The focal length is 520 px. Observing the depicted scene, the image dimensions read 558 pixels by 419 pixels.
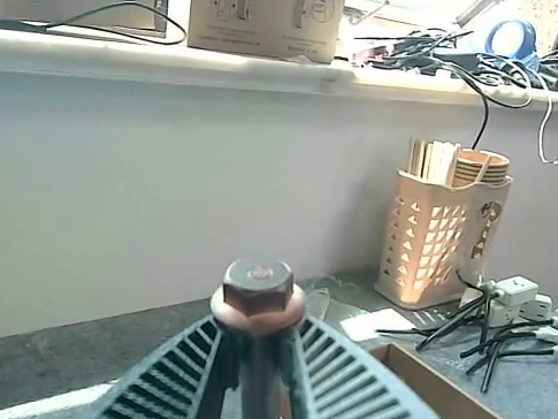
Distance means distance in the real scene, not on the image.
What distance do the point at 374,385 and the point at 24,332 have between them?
0.472 metres

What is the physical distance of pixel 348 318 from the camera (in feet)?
1.909

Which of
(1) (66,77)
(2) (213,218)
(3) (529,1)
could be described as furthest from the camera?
(3) (529,1)

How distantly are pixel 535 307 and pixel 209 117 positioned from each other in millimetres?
447

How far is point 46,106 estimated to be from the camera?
43.6 cm

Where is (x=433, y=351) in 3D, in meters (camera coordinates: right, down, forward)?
(0.162, 0.150, 0.542)

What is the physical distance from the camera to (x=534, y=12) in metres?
1.046

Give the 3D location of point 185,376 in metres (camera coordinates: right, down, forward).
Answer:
(-0.019, 0.034, 0.104)

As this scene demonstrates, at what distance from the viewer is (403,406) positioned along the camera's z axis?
9.1 cm

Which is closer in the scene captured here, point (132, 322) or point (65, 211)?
point (65, 211)

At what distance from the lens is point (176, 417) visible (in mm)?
94

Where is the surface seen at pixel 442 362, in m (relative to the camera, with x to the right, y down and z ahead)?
(0.167, 0.155, 0.525)

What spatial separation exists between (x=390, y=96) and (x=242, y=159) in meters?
0.194

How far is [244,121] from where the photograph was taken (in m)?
0.546

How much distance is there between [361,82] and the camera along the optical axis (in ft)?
1.886

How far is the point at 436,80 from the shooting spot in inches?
25.44

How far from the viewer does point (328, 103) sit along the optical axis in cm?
59.9

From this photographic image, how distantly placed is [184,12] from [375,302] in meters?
0.392

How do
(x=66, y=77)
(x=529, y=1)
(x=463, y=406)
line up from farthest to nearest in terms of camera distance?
(x=529, y=1), (x=66, y=77), (x=463, y=406)

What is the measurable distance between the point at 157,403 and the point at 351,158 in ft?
1.874

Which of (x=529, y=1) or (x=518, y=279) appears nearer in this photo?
(x=518, y=279)

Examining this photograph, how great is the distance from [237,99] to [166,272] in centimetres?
19.6

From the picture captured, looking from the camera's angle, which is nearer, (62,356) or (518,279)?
(62,356)
